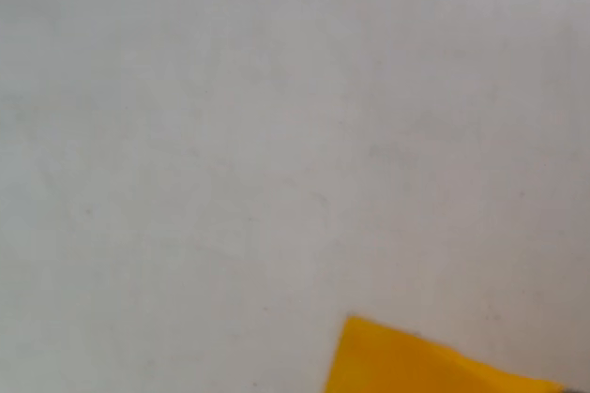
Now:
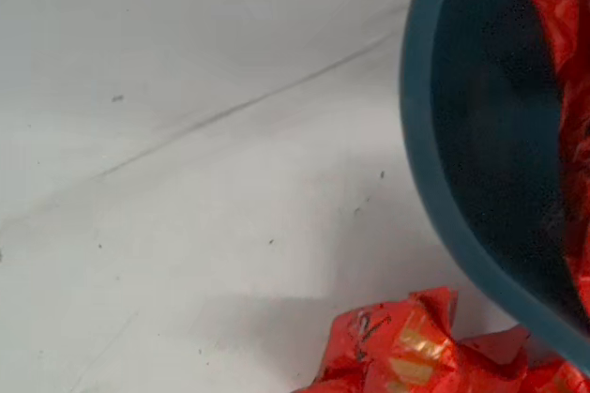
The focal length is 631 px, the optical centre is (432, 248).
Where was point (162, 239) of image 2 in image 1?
out of view
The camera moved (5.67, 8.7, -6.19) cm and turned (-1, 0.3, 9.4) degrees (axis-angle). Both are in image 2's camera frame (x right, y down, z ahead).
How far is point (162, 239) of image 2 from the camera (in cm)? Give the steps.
Same point in image 1: out of view, so can't triangulate
Estimated depth ≈ 17.4 cm
